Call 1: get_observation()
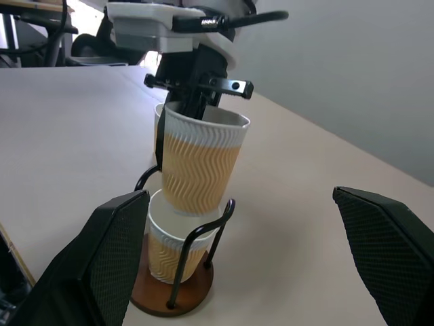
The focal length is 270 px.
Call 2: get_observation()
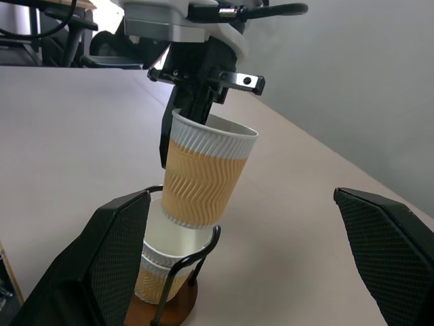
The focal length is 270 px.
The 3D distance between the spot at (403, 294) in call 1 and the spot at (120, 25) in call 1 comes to 18.8 cm.
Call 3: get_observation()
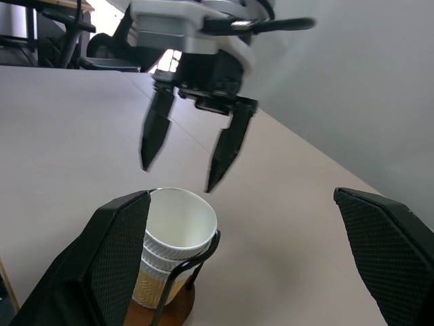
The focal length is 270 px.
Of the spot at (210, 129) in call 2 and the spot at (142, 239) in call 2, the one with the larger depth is the spot at (210, 129) in call 2.
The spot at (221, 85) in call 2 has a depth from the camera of 21.2 cm.
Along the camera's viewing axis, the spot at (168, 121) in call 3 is 24.3 cm out.
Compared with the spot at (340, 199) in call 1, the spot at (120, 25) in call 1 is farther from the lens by 6.5 cm.
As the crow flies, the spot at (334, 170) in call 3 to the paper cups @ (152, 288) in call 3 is 66.4 cm.
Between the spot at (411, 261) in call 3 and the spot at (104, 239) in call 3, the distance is 7.5 cm.
